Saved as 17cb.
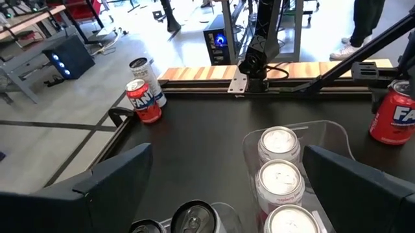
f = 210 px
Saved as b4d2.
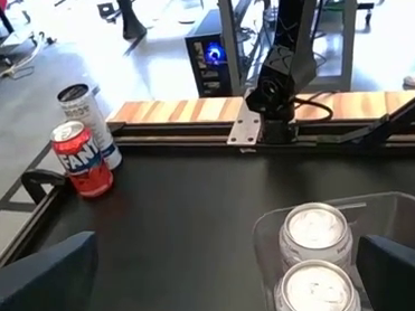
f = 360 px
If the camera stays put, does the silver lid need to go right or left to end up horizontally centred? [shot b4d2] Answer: left
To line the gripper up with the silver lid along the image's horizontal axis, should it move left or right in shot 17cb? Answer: right
